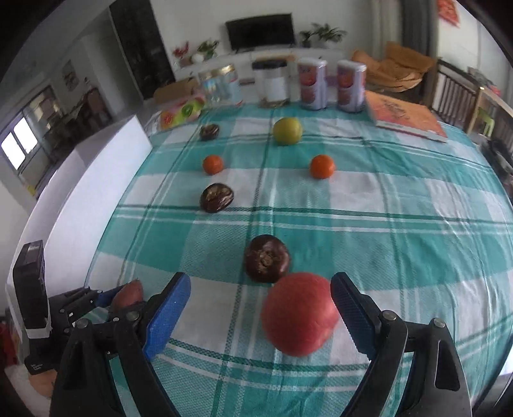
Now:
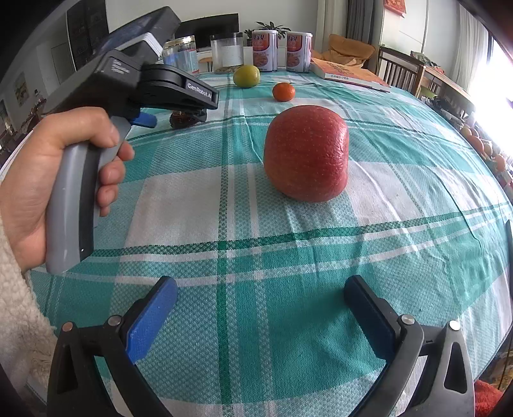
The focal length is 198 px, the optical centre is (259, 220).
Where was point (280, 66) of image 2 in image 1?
[330, 100]
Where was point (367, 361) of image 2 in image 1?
out of view
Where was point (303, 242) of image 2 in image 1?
[277, 372]
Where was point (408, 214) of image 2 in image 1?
hidden
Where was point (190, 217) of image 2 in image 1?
[207, 330]
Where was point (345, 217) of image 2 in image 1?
[320, 357]
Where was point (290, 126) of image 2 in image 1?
[277, 318]
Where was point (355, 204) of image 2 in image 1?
[336, 345]
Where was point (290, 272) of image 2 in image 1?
[262, 387]
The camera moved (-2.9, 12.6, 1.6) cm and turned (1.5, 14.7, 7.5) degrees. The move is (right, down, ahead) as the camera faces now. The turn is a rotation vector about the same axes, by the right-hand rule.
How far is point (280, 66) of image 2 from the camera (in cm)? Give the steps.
In image 1: (330, 100)
Lens distortion: too large to triangulate
Depth by eye ~ 42.7 cm
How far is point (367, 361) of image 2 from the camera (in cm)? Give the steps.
In image 1: out of view, so can't triangulate
Depth by eye ~ 7.9 cm
